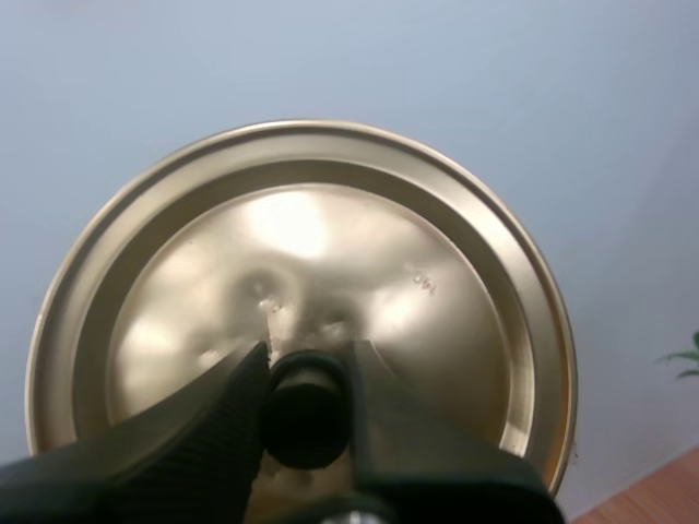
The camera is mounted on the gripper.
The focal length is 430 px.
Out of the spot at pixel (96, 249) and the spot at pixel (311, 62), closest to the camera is the spot at pixel (96, 249).
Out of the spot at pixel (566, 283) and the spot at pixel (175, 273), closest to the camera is the spot at pixel (175, 273).
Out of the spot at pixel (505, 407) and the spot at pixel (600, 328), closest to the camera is the spot at pixel (505, 407).
